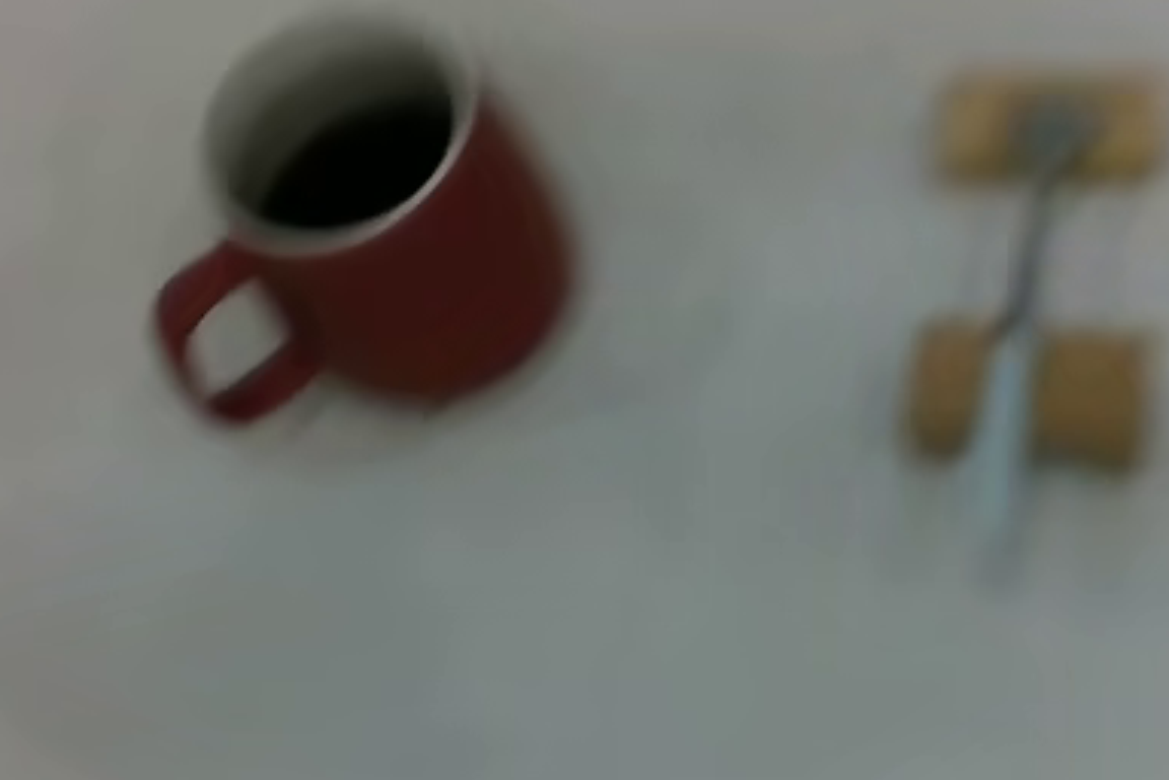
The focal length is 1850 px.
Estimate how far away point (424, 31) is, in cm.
50.1
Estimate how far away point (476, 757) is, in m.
0.506
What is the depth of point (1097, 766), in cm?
46.6
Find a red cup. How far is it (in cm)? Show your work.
Location: (418, 287)
Endpoints: (337, 19), (371, 392)
Span in the image = sqrt((371 - 337)^2 + (392 - 19)^2) = 375 px
Physical span: about 10.2 cm
Distance = focal length * physical span / span in the image = 1850 * 10.2 / 375 = 50.3 cm
